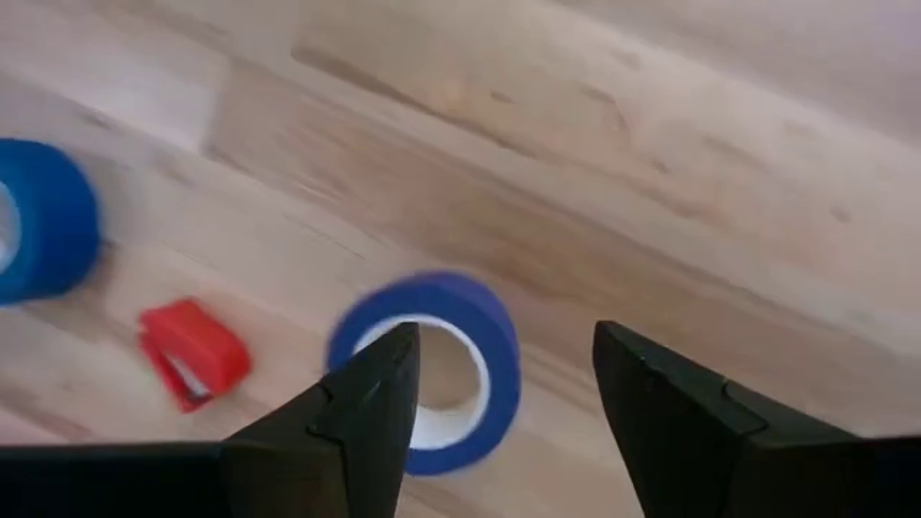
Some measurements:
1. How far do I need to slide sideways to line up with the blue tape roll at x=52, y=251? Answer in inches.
left 6 in
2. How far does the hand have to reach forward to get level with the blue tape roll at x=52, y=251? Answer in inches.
approximately 2 in
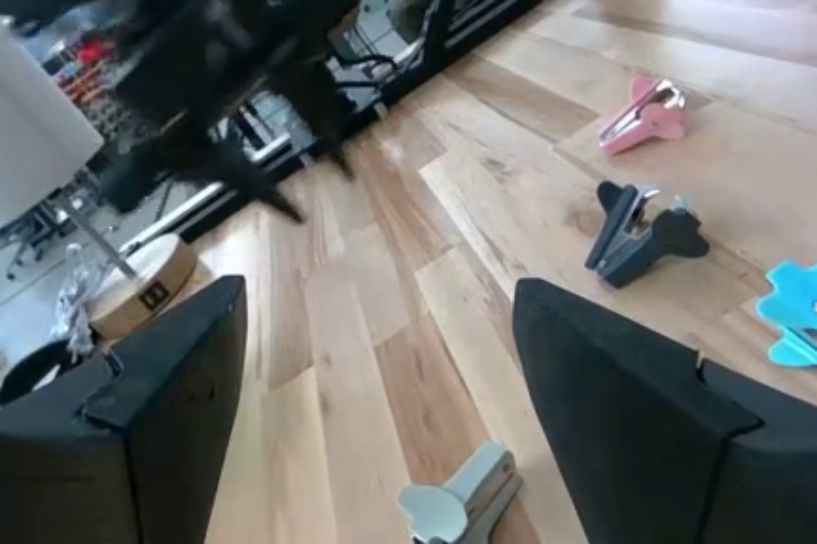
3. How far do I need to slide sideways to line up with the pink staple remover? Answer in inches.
right 7 in
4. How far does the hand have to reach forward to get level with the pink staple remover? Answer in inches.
approximately 11 in
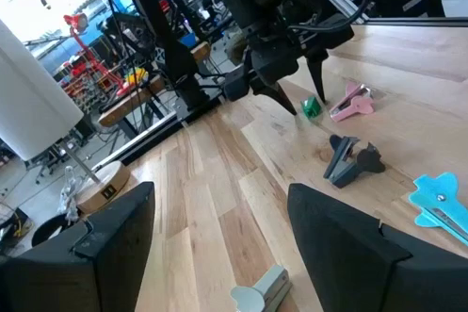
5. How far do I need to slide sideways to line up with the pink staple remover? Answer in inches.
right 7 in
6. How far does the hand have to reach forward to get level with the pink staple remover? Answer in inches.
approximately 11 in
